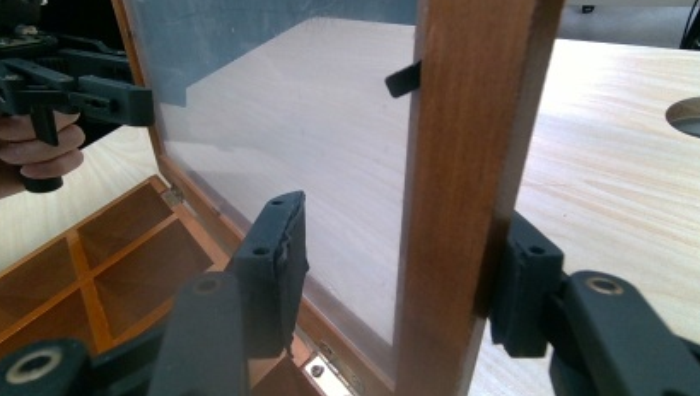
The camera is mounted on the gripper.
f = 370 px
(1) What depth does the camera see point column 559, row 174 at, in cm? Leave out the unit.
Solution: 23.9
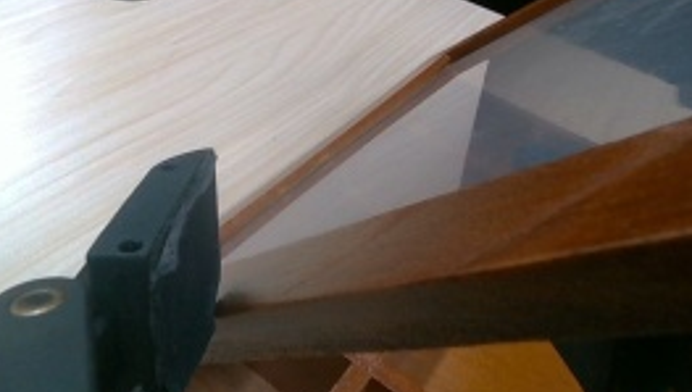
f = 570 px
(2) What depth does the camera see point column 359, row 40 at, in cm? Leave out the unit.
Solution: 46.8
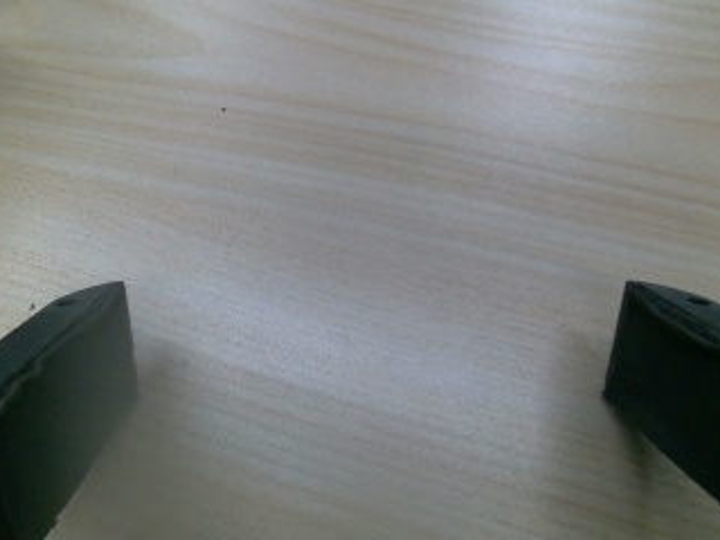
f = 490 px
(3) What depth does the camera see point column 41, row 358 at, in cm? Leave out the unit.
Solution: 5.9
